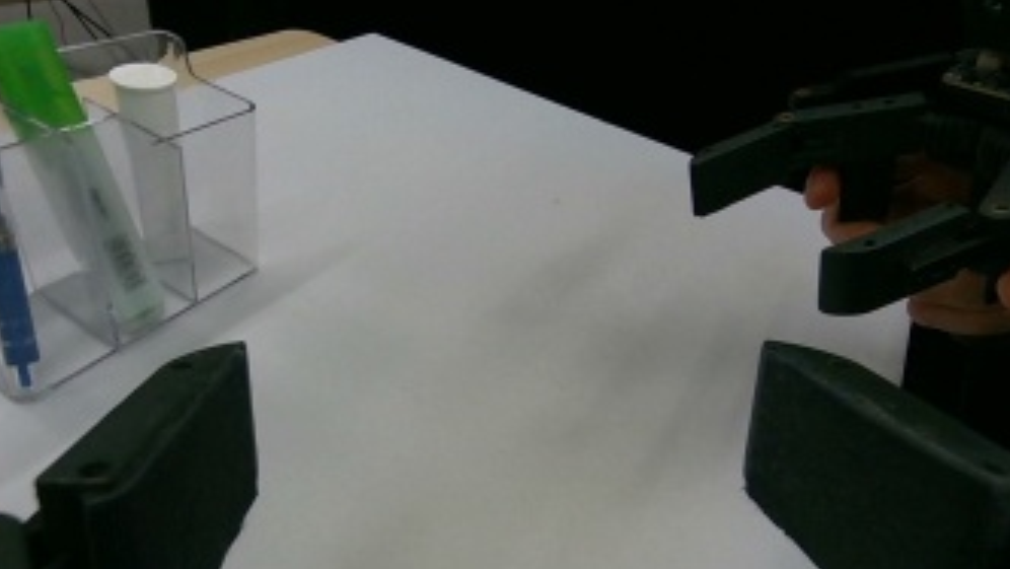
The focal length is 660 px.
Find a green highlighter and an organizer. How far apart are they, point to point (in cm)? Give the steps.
Green highlighter: pixel (16, 44), depth ≈ 23.3 cm
Organizer: pixel (184, 168), depth ≈ 26.1 cm
Offset in the image plane ≈ 6.2 cm
Depth offset = 26.1 - 23.3 = 2.8 cm
Total distance = sqrt(offset in the image plane^2 + depth offset^2) = sqrt(6.2^2 + 2.8^2) = 6.8 cm
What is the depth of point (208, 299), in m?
0.31
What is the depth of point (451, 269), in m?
0.36
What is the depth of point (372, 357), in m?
0.30
